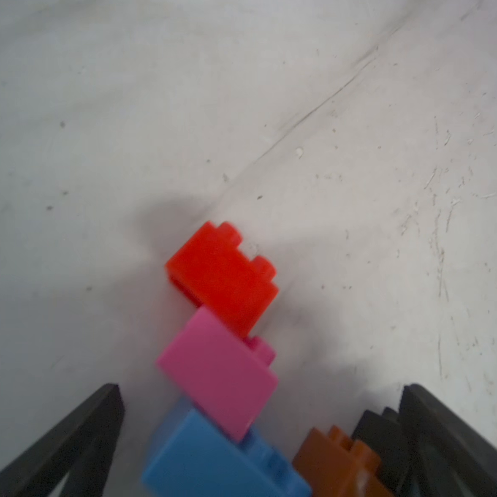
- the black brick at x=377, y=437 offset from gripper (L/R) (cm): right by 4.3
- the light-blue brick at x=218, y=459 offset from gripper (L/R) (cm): left by 1.2
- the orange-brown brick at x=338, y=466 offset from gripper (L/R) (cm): right by 2.4
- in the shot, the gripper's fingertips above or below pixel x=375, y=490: above
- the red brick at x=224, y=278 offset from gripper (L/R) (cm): left by 1.3
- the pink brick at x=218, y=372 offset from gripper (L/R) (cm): left by 1.3
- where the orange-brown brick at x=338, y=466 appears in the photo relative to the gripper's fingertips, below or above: below
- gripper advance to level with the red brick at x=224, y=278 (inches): 0.6
